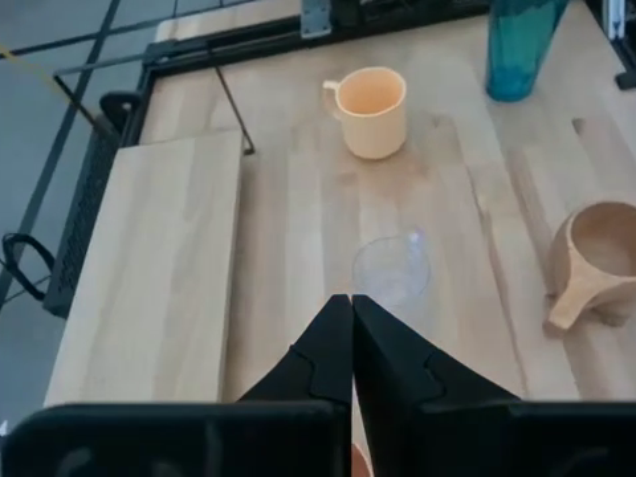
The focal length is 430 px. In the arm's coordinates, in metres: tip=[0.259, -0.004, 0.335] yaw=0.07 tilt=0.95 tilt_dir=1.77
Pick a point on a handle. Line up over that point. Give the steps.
Handle: at (578, 293)
Where the gripper would land: (393, 468)
Offset right in the picture ≈ 0.176 m
Offset up in the picture ≈ 0.124 m
Picture right, in the arm's axes = (cos(yaw), sin(yaw)) = (cos(0.07), sin(0.07)) = (0.998, 0.070)
Picture up, in the arm's axes = (-sin(yaw), cos(yaw)) = (-0.070, 0.998)
Move = offset right × picture right + offset up × picture up = 0.176 × (0.998, 0.070) + 0.124 × (-0.070, 0.998) = (0.167, 0.136) m
Goal = tip + move = (0.259, -0.004) + (0.167, 0.136) = (0.426, 0.132) m
Distance to move = √(0.167² + 0.136²) = 0.215 m
Lined up to begin with (within 0.02 m)? 0.215 ≥ 0.02, so no
